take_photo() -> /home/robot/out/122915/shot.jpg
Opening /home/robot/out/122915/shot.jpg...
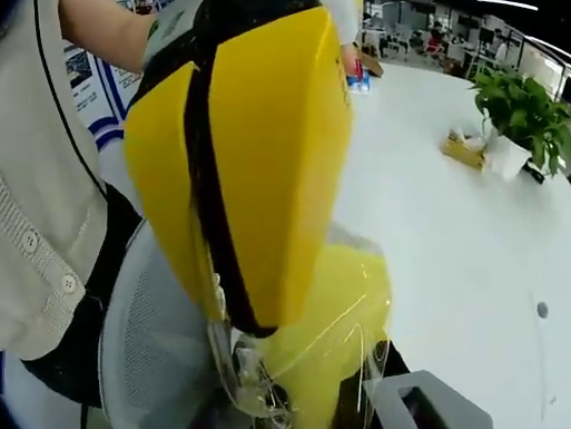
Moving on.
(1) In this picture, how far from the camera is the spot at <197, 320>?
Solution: 0.318 metres
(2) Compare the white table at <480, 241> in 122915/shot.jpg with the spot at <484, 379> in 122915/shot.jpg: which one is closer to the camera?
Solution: the spot at <484, 379> in 122915/shot.jpg
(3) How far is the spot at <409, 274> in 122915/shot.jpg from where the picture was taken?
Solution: 0.350 metres
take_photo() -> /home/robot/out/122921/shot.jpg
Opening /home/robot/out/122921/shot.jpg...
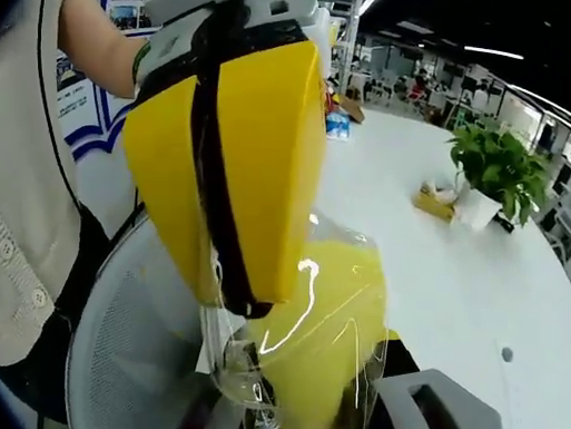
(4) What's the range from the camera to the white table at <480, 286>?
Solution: 0.401 metres
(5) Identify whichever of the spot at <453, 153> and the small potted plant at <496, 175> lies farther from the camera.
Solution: the spot at <453, 153>
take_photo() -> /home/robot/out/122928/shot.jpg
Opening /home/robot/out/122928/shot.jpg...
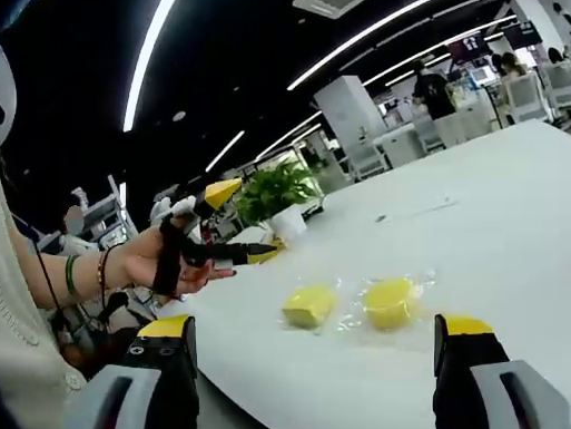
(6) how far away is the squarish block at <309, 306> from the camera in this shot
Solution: 0.389 metres
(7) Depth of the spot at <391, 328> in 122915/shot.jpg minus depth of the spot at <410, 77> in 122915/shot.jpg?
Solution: -0.795 metres
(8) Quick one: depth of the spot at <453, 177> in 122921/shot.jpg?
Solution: 0.827 metres
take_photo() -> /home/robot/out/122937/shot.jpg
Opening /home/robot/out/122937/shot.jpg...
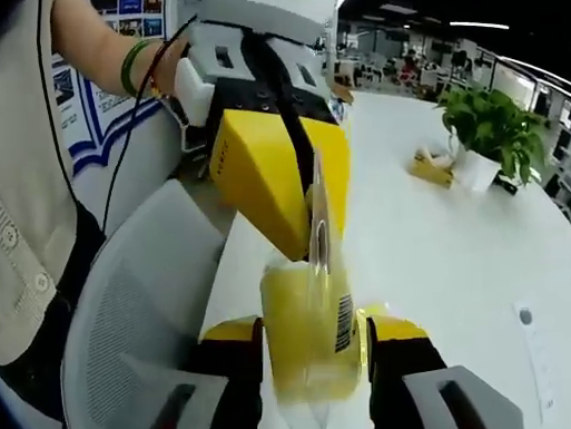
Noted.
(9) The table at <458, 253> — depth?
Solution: 0.390 metres
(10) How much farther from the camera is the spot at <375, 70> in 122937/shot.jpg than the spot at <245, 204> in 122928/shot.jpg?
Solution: 3.470 metres
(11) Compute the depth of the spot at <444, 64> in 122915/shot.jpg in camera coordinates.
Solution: 3.472 metres
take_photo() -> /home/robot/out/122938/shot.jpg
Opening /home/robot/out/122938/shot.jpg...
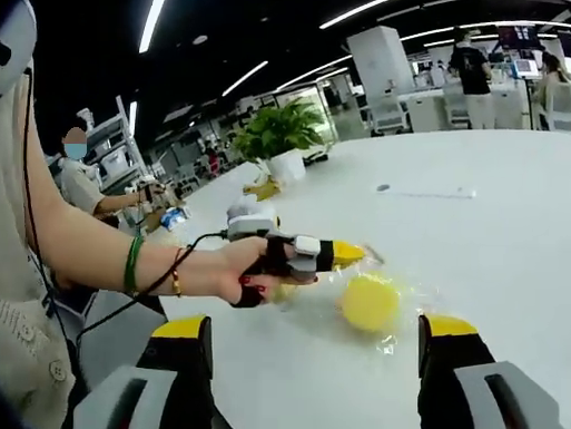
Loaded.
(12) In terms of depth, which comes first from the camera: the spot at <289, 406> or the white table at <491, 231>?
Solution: the spot at <289, 406>
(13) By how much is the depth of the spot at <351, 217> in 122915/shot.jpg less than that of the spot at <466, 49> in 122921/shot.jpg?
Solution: 2.603 metres
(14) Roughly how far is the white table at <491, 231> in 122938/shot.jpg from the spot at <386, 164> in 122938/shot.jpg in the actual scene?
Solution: 0.499 metres
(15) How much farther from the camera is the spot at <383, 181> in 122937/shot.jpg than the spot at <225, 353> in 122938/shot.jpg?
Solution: 0.285 metres
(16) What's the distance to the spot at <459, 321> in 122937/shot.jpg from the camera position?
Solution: 0.283 metres
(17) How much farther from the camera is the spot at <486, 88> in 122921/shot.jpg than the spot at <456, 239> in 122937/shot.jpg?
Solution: 2.812 metres
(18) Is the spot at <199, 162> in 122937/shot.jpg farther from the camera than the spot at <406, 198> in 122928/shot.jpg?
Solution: yep
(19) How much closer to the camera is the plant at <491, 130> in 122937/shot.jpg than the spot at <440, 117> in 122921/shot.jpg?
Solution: 3.862 metres
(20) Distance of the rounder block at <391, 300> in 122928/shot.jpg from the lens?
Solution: 0.284 metres
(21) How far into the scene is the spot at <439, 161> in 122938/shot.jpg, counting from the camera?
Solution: 0.598 metres
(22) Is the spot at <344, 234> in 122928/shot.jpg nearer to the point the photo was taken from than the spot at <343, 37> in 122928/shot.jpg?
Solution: yep
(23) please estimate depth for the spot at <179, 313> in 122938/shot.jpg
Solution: 0.457 metres
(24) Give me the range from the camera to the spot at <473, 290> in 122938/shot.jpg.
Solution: 0.222 metres
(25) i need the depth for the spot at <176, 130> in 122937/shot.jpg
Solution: 2.014 metres
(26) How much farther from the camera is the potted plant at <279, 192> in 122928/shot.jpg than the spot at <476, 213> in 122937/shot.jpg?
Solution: 0.483 metres
